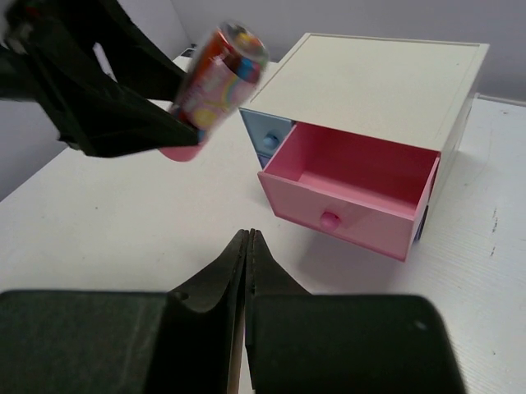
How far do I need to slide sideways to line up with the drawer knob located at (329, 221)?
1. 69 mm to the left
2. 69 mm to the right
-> 2
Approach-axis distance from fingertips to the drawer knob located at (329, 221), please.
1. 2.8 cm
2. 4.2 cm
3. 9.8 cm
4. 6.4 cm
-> 3
